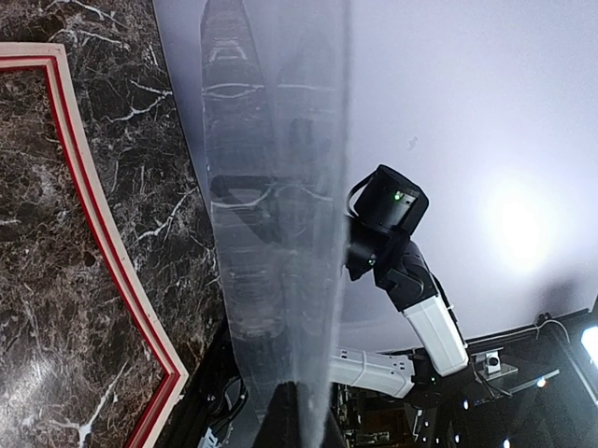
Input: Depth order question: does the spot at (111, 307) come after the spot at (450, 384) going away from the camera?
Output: No.
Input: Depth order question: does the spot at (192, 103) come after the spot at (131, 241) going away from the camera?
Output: Yes.
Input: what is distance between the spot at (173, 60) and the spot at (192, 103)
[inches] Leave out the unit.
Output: 3.6
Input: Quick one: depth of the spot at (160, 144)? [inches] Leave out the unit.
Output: 17.8
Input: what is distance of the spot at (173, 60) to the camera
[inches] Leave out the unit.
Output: 19.5
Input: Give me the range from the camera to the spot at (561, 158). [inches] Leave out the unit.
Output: 19.6
